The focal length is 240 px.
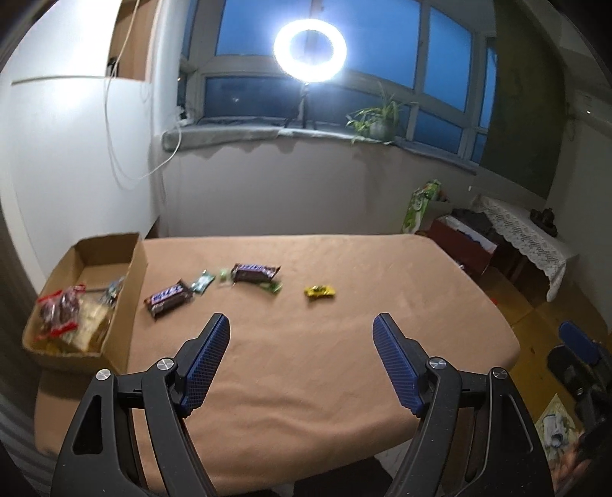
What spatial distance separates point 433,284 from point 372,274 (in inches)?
5.32

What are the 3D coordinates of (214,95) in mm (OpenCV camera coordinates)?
(-559, -1029, 1182)

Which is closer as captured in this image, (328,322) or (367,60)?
(328,322)

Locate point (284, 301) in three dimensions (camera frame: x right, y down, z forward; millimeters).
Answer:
(-26, 68, 350)

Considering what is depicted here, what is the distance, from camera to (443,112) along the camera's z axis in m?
1.52

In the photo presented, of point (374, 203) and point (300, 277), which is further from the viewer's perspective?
point (374, 203)

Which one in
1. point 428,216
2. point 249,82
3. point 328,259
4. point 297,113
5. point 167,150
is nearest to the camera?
point 328,259

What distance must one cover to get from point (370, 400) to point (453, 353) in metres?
0.16

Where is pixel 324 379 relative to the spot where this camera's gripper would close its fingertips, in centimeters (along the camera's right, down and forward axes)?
(2.6, 10.9, 11.7)

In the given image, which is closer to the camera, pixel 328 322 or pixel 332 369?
pixel 332 369

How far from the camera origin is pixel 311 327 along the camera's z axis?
0.31 m

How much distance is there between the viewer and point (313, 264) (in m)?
0.43

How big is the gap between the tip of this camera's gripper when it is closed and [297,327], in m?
0.19

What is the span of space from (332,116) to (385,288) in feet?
4.81

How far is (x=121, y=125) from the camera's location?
410 mm

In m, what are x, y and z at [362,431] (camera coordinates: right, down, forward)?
(0.064, 0.185, 0.193)

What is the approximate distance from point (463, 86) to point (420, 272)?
2237 millimetres

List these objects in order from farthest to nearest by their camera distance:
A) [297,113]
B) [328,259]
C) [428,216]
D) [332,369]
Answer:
[297,113]
[428,216]
[328,259]
[332,369]

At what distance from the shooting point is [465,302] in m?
0.38

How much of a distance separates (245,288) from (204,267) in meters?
0.09

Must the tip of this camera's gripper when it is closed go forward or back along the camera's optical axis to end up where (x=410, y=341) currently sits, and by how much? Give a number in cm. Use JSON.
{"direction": "back", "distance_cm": 4.4}

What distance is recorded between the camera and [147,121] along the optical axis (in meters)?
0.56

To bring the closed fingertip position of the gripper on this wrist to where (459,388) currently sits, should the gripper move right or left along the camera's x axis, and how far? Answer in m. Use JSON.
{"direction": "right", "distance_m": 0.051}

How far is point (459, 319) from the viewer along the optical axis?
341 mm

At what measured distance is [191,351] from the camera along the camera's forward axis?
0.261ft

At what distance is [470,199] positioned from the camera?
3.627 feet

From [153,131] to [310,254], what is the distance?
710 mm
